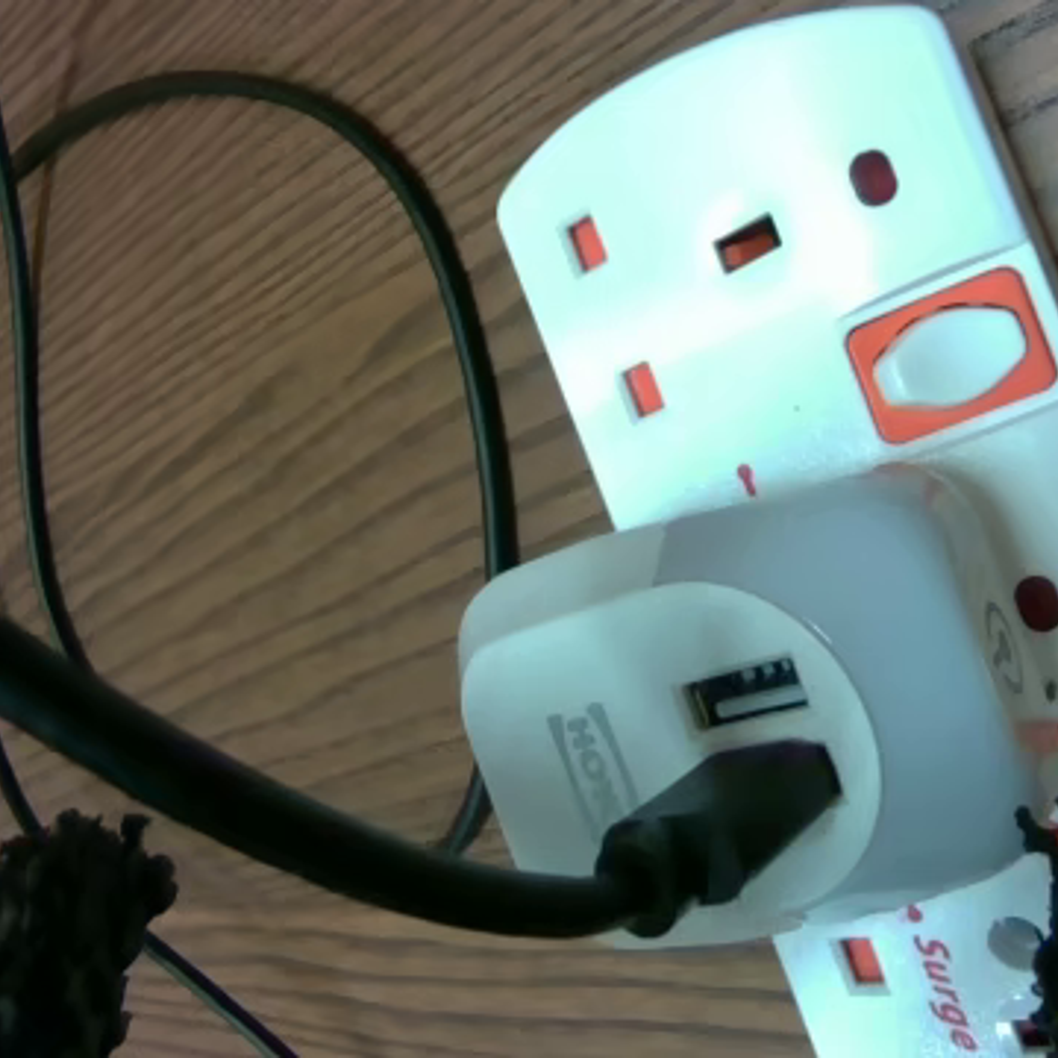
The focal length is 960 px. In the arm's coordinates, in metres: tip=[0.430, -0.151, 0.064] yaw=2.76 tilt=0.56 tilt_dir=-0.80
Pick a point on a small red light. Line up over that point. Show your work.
Small red light: pixel (871, 174)
Going straight down, the gripper lands at: (658, 822)
Error right in the picture ≈ 0.010 m
Error up in the picture ≈ 0.071 m
Picture right, in the arm's axes = (cos(yaw), sin(yaw)) = (cos(2.76), sin(2.76)) = (-0.928, 0.372)
Picture up, in the arm's axes = (-sin(yaw), cos(yaw)) = (-0.372, -0.928)
Move = error right * picture right + error up * picture up = 0.010 * (-0.928, 0.372) + 0.071 * (-0.372, -0.928) = (-0.036, -0.062) m
New position = tip + move = (0.430, -0.151) + (-0.036, -0.062) = (0.394, -0.213) m
Distance to move = sqrt((-0.036)^2 + (-0.062)^2) = 0.072 m
Lined up before the move (within 0.02 m)? 0.072 >= 0.02, so no
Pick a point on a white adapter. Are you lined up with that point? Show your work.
White adapter: pixel (780, 618)
Going straight down, the gripper lands at: (658, 822)
Error right in the picture ≈ 0.012 m
Error up in the picture ≈ 0.025 m
Picture right, in the arm's axes = (cos(yaw), sin(yaw)) = (cos(2.76), sin(2.76)) = (-0.928, 0.372)
Picture up, in the arm's axes = (-sin(yaw), cos(yaw)) = (-0.372, -0.928)
Move = error right * picture right + error up * picture up = 0.012 * (-0.928, 0.372) + 0.025 * (-0.372, -0.928) = (-0.020, -0.019) m
New position = tip + move = (0.430, -0.151) + (-0.020, -0.019) = (0.410, -0.170) m
Distance to move = sqrt((-0.020)^2 + (-0.019)^2) = 0.028 m
Lined up (within 0.02 m)? 0.028 >= 0.02, so no
